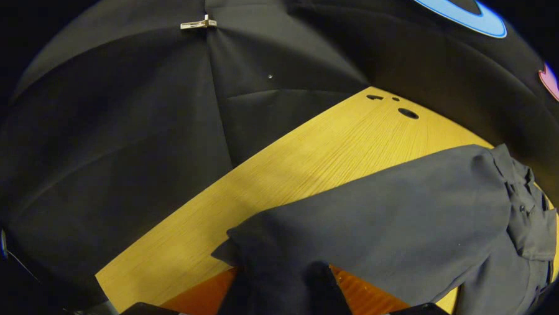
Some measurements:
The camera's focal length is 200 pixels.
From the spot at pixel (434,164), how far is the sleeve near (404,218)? 150 millimetres
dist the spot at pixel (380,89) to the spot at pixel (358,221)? 554 millimetres
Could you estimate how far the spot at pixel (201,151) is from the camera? 568 millimetres
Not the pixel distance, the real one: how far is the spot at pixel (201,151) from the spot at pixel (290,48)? 428 millimetres
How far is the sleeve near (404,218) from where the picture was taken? 157 millimetres
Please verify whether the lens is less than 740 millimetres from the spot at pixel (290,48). Yes
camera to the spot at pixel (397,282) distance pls 105 millimetres
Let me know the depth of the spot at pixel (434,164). 235 millimetres
